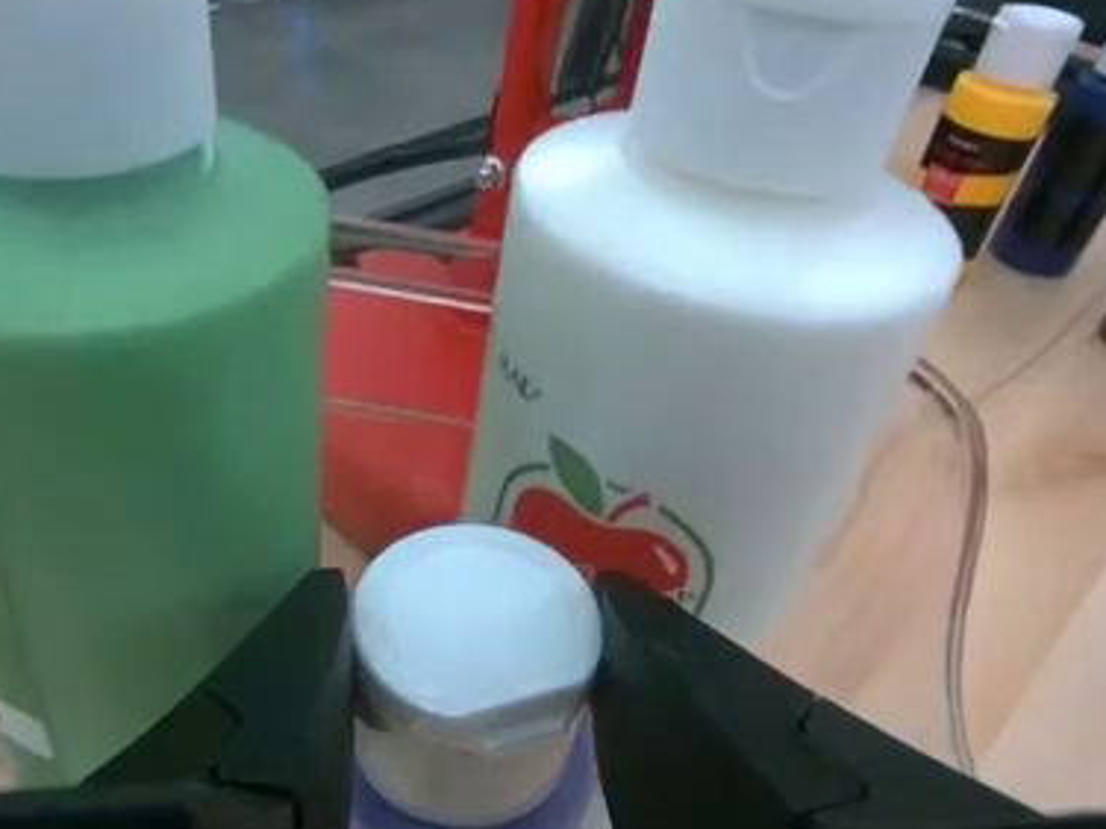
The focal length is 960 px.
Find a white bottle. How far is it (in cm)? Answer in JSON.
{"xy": [733, 266], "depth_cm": 9.2}
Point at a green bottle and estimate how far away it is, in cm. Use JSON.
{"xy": [72, 248], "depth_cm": 8.4}
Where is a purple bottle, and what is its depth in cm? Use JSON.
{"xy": [472, 609], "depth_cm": 9.9}
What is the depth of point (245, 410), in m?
0.097
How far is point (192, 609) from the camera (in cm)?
11.0
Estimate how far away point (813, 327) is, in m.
0.090
